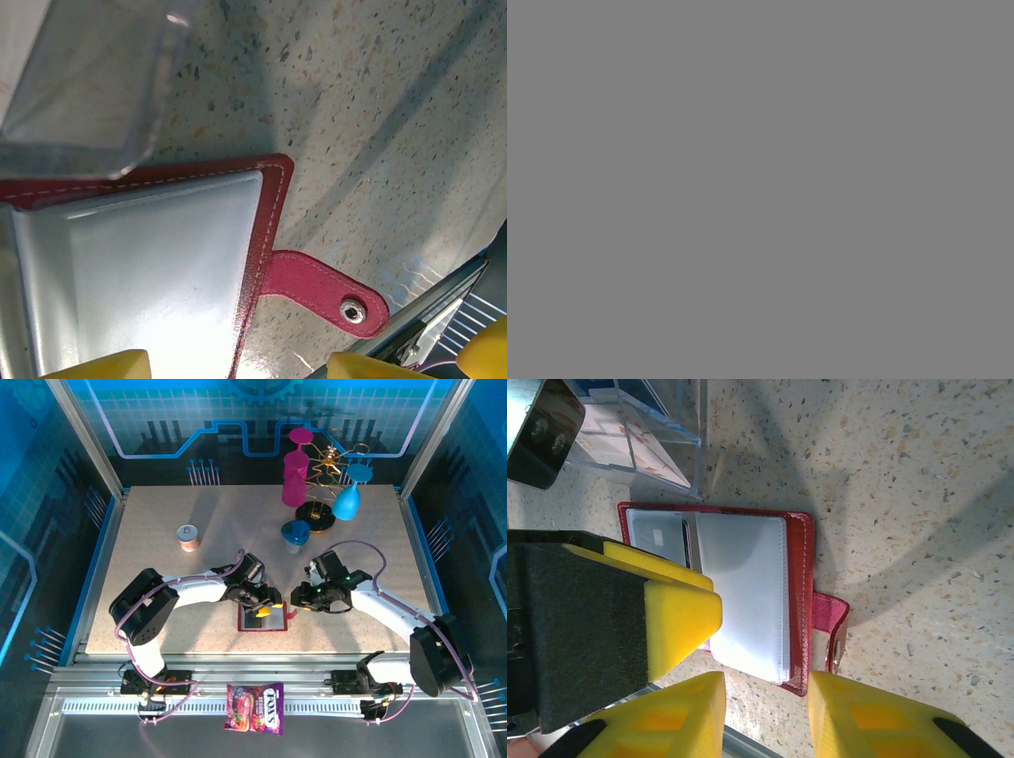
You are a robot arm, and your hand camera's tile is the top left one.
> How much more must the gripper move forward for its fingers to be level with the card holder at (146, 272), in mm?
9
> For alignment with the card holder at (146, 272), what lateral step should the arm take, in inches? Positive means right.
-0.9
